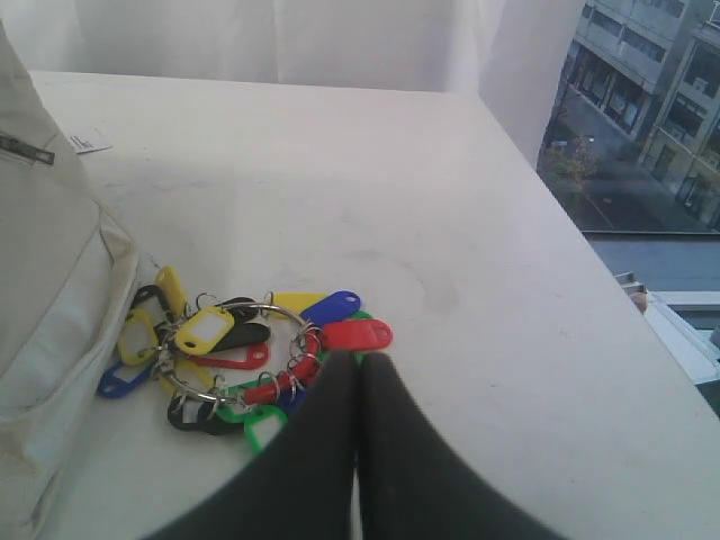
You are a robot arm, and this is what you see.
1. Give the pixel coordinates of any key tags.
(243, 348)
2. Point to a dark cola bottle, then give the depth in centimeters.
I can't spot any dark cola bottle.
